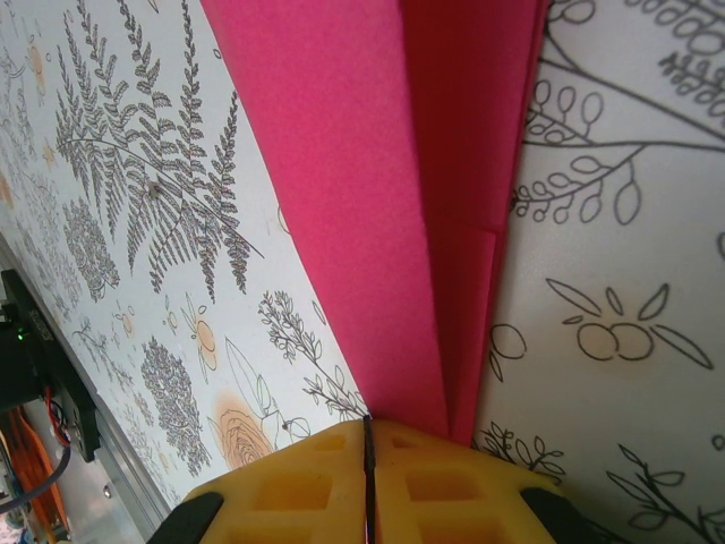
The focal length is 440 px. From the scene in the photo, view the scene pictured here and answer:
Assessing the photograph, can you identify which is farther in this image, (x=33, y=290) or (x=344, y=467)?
(x=33, y=290)

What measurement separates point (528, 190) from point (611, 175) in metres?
0.01

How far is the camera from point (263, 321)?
0.12 meters

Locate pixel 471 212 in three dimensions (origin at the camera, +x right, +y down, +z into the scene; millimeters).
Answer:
(15, -8, 63)

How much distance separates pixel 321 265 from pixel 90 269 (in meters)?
0.19

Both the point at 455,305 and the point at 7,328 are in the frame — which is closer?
the point at 455,305

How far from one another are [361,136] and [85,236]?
19.9 centimetres

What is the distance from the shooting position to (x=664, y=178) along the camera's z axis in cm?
4.8

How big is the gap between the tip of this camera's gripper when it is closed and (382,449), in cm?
1.9

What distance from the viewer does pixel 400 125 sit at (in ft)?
0.20

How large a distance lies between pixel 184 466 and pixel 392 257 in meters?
0.18

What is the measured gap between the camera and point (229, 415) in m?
0.15

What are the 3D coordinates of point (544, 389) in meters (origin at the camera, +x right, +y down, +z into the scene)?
(0.026, 0.017, 0.064)

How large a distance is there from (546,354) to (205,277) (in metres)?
0.10

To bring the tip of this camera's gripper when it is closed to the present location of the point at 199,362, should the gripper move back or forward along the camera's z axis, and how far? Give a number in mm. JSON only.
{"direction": "forward", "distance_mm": 59}

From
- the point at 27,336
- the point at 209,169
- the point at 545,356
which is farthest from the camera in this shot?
the point at 27,336

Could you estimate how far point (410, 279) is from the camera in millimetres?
70

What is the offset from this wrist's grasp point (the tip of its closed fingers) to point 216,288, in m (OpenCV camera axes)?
(-0.044, -0.031, 0.035)

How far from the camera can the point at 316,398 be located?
0.11 metres

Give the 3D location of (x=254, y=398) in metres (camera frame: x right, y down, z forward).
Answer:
(-0.033, 0.037, 0.130)

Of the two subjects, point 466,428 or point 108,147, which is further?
point 108,147

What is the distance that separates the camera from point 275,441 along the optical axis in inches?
5.03

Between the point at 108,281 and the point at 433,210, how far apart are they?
0.627ft

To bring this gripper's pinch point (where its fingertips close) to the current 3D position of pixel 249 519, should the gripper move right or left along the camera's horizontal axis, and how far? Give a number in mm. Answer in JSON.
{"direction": "left", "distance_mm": 16}

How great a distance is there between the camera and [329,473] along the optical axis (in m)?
0.07

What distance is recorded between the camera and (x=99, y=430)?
32.4 cm

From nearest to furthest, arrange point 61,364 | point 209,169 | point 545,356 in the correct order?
point 545,356, point 209,169, point 61,364
